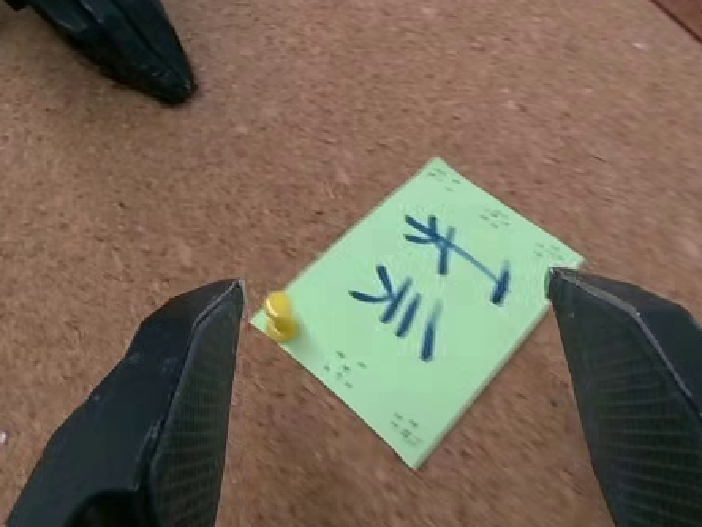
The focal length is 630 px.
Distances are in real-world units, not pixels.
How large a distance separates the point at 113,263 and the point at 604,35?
0.18 metres

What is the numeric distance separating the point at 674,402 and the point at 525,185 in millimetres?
115

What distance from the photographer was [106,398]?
6.9 cm

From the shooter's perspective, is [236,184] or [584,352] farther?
[236,184]

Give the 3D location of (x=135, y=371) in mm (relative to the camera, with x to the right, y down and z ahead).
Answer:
(-25, 13, 72)

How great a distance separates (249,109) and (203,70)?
0.99 inches

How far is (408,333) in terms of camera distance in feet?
0.50

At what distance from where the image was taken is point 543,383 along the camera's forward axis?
146 mm

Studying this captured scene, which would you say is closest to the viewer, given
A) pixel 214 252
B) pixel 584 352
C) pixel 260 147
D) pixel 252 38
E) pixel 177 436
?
pixel 177 436

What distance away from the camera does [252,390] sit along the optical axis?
14.3cm

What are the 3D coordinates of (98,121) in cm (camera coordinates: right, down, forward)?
(-7.8, -4.4, 18.7)

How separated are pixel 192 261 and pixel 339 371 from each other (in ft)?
0.16

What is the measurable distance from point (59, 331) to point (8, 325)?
0.01m

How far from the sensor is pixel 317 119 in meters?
0.19

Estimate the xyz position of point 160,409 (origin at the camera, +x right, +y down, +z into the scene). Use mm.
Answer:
(-21, 16, 67)

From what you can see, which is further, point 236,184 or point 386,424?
point 236,184

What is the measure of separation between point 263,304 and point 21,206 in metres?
0.08

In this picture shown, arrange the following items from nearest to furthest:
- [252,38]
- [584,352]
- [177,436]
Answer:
[177,436] < [584,352] < [252,38]

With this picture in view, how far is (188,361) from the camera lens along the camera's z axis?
0.07m

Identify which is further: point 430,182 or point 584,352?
point 430,182

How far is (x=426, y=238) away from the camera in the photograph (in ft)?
0.55

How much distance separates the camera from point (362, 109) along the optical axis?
0.19 metres

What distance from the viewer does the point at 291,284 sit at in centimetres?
15.8
